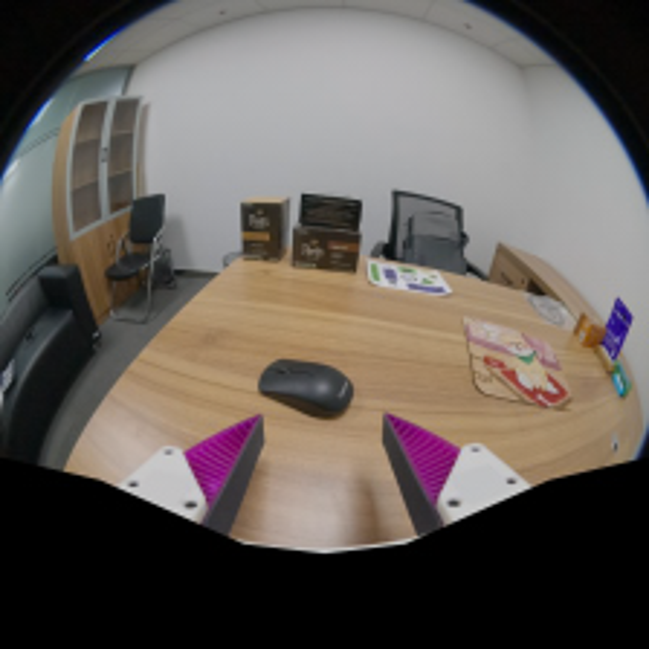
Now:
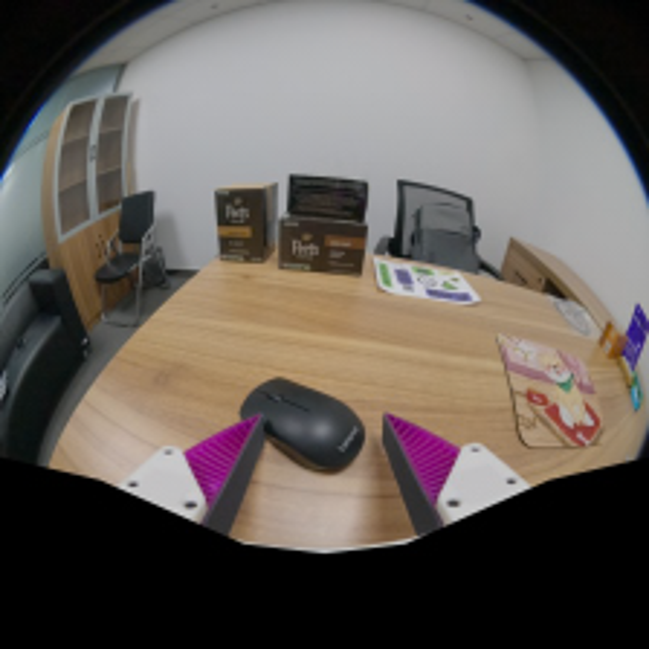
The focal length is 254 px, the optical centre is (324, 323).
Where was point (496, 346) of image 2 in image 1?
[461, 325]
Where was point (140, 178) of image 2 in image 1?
[149, 181]
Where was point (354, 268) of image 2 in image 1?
[350, 266]
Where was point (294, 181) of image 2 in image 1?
[304, 198]
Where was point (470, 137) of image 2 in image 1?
[463, 148]
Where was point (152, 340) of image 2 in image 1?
[195, 315]
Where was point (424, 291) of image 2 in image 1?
[405, 284]
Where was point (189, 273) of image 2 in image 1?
[197, 273]
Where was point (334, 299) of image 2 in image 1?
[335, 289]
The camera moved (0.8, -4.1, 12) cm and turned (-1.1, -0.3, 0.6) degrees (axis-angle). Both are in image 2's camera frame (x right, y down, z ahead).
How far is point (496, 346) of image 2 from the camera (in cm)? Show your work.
Match in image 1: (461, 325)
Lens distortion: too large to triangulate
Depth ≈ 31.5 cm
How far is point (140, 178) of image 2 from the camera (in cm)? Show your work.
Match in image 1: (149, 181)
Lens distortion: too large to triangulate
Depth ≈ 140.7 cm
